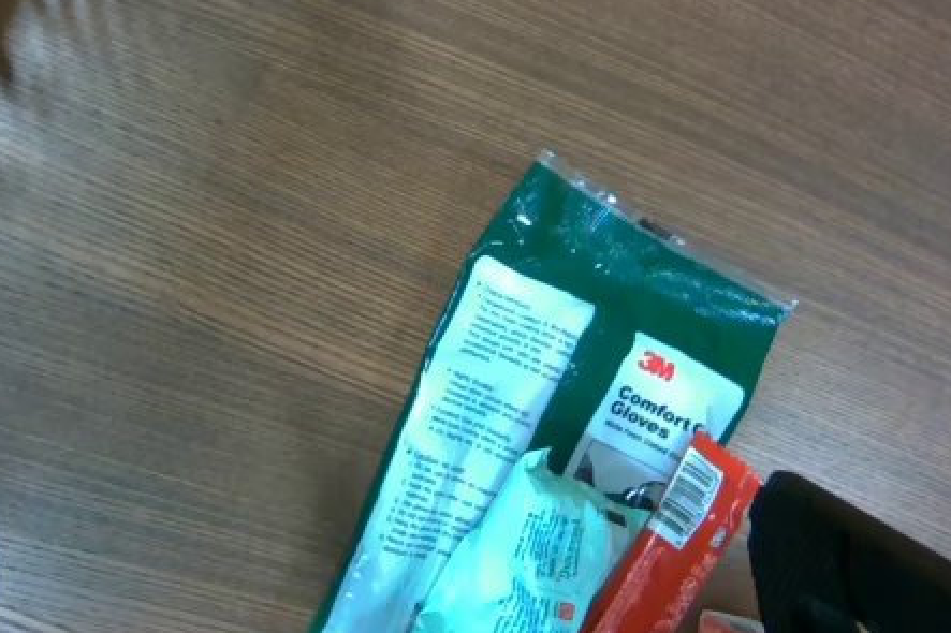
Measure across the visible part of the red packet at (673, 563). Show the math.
True span ≈ 2.7 cm
Endpoints: (636, 541), (703, 581)
Span in pixels = √((703 − 636)² + (581 − 541)²) = 78 px
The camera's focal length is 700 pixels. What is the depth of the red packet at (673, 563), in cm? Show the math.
Depth = focal length × true span ÷ span in pixels = 700 × 2.7 ÷ 78 = 24.2 cm
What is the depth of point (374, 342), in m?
0.28
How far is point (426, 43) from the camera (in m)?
0.28
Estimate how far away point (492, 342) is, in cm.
26.5
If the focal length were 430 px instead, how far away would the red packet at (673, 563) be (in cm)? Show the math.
Depth = focal length × true span ÷ span in pixels = 430 × 2.7 ÷ 78 = 14.9 cm
